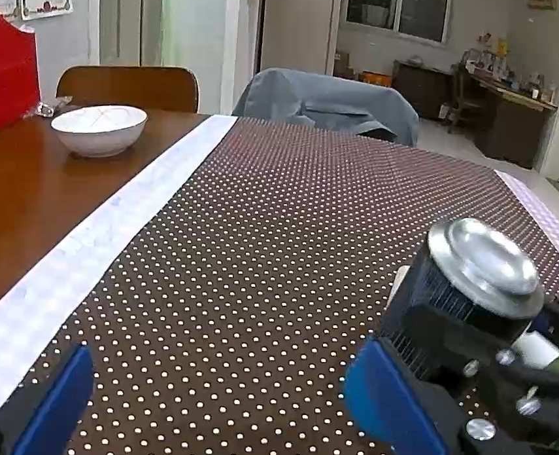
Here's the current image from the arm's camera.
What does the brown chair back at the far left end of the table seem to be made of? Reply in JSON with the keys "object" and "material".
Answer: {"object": "brown chair back", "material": "wood"}
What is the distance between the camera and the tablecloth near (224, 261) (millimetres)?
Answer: 408 mm
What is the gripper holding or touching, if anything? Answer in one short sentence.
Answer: It seems to be holding or touching a dark cylindrical object with a silvery, metallic-looking top.
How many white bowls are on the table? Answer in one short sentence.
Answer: There is one white bowl on the table.
